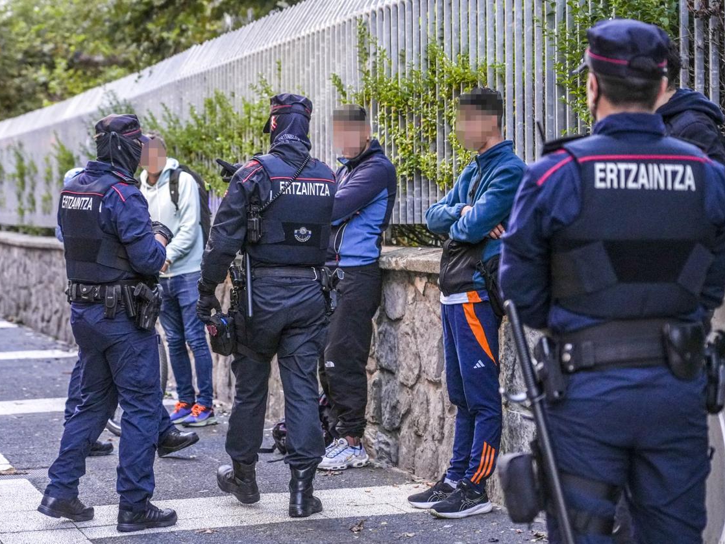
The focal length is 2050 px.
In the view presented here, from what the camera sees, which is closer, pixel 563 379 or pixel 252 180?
pixel 563 379

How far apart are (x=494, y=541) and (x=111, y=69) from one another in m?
37.7

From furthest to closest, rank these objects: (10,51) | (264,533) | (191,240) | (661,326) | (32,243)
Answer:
(10,51) → (32,243) → (191,240) → (264,533) → (661,326)

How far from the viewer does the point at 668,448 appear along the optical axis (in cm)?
581

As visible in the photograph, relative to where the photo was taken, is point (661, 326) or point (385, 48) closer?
point (661, 326)

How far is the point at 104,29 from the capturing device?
108ft

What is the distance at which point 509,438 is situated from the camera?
10.9 metres

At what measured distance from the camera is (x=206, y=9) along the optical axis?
31.9m

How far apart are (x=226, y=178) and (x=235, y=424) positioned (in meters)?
1.38

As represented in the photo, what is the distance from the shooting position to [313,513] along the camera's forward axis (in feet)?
35.5

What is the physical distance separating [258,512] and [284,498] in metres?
0.58

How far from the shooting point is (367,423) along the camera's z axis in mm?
13552

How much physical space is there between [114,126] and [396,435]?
325 cm

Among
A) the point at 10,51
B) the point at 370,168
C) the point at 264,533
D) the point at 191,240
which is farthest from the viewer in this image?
the point at 10,51

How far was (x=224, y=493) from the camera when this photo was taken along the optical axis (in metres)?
11.7

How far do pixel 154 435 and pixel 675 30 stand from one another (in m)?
3.34

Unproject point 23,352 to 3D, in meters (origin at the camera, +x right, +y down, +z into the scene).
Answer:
(-4.06, 0.96, 24.55)

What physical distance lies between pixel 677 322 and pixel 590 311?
269 mm

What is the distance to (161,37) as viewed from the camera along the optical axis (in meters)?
33.5

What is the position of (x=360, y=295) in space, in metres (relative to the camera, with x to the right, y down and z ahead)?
(-0.01, 0.15, 12.73)

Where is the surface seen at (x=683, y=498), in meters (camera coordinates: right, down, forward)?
(0.92, 0.65, 5.85)

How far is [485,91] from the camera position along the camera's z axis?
34.2ft
